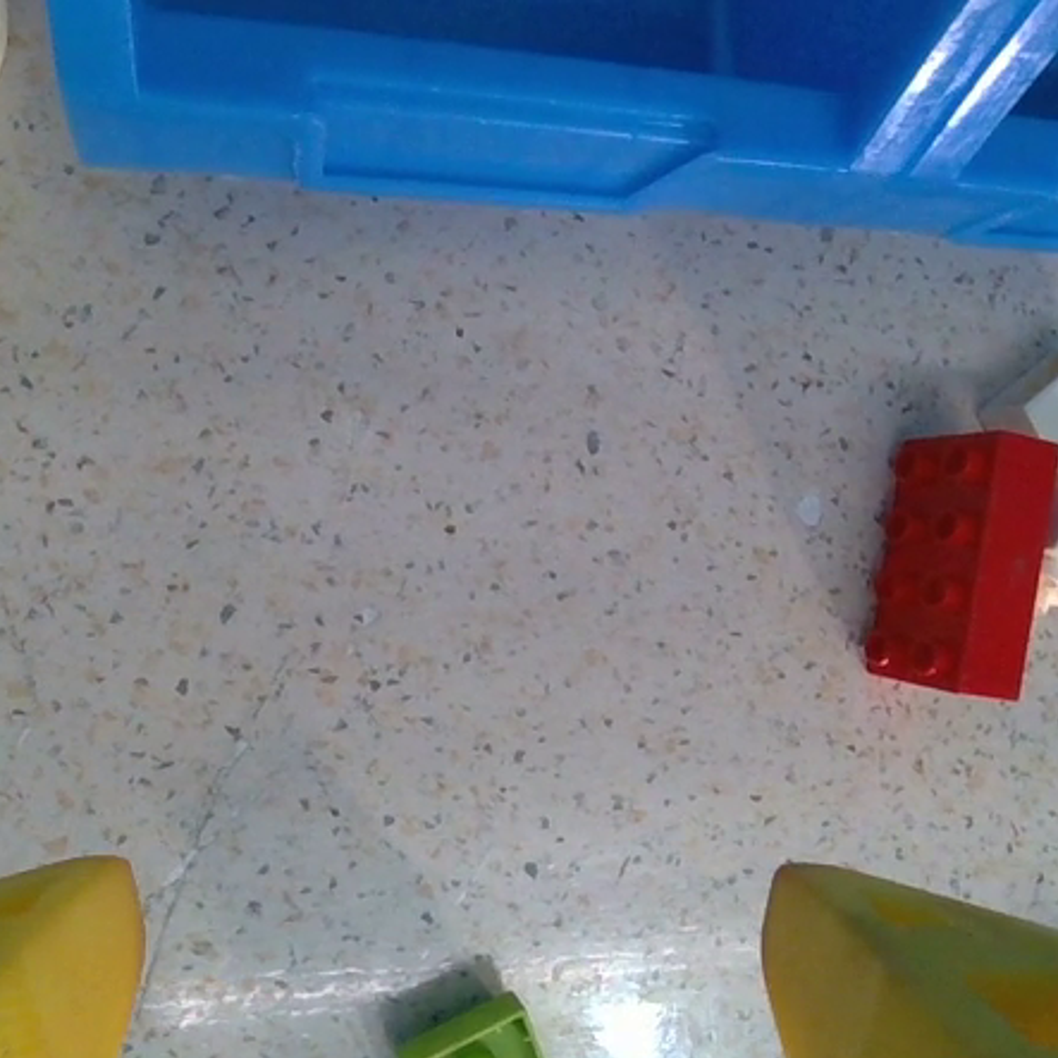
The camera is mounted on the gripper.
Input: How much does the red lego measure along its longest side?
Output: 0.06 meters
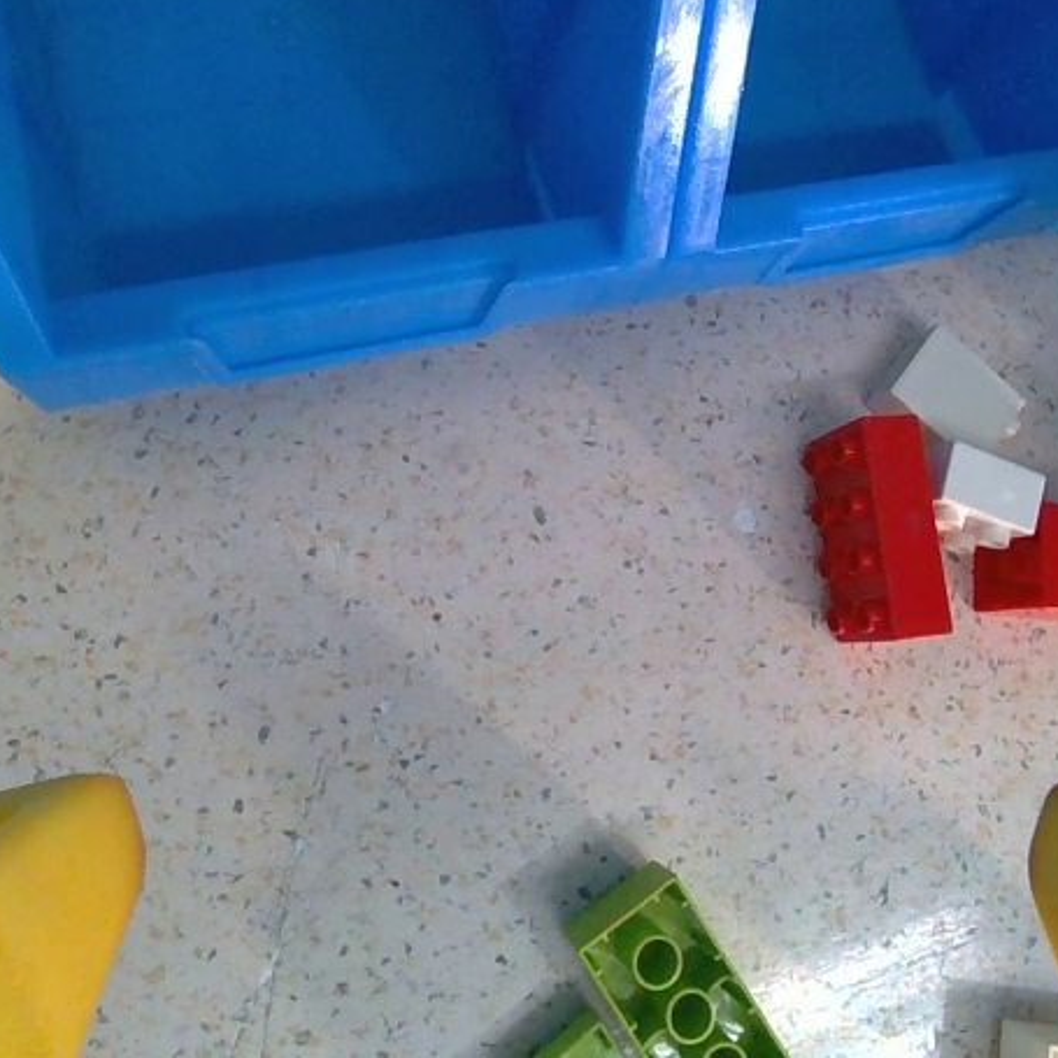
Input: How much does the glossy red brick seen at (x=866, y=466) measure along its longest side?
Output: 0.06 meters
